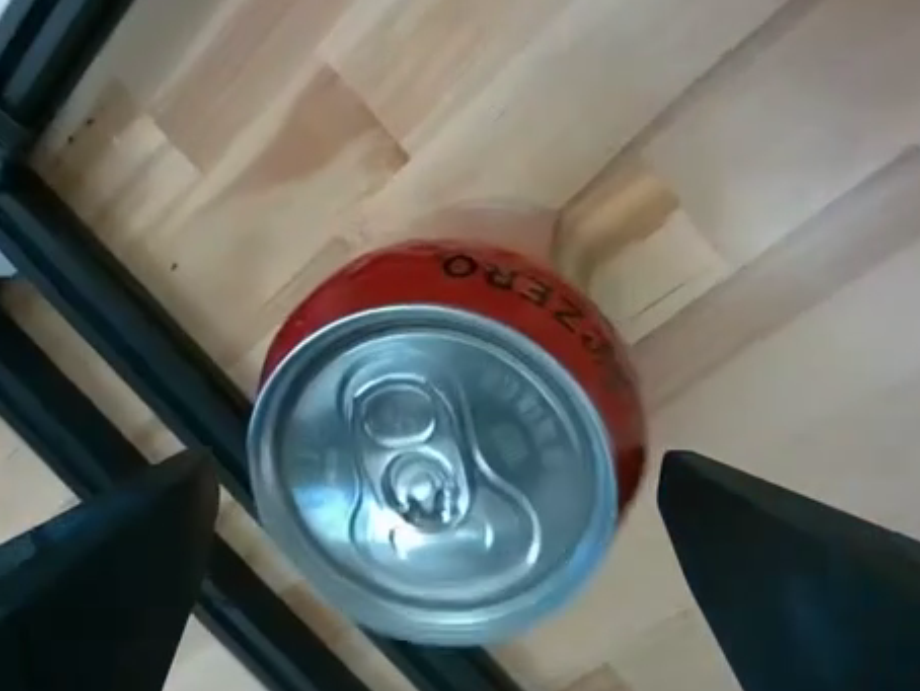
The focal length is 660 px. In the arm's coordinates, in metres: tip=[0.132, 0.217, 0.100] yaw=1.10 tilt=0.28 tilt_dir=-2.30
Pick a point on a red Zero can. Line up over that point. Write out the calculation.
Red Zero can: pixel (434, 479)
Spot straight below the gripper: (441, 477)
Offset right in the image ≈ 0.003 m
Offset up in the image ≈ 0.009 m
Image right, in the arm's axes = (cos(yaw), sin(yaw)) = (cos(1.10), sin(1.10)) = (0.454, 0.891)
Image up, in the arm's axes = (-sin(yaw), cos(yaw)) = (-0.891, 0.454)
Move = offset right × image right + offset up × image up = 0.003 × (0.454, 0.891) + 0.009 × (-0.891, 0.454) = (-0.007, 0.007) m
Goal = tip + move = (0.132, 0.217) + (-0.007, 0.007) = (0.125, 0.224) m
Distance to move = √((-0.007)² + 0.007²) = 0.010 m
Lined up before moving (within 0.02 m)? 0.010 < 0.02, so yes
